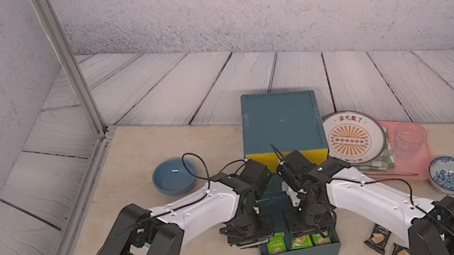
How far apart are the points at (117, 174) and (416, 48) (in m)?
0.891
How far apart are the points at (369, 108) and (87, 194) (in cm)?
84.9
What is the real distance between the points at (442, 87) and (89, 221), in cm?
104.2
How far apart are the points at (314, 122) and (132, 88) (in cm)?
56.5
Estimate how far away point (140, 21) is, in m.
1.009
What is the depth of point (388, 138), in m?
1.170
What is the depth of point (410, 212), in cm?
57.5
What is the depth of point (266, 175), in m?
0.824
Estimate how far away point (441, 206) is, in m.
0.569
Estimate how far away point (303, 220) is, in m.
0.833
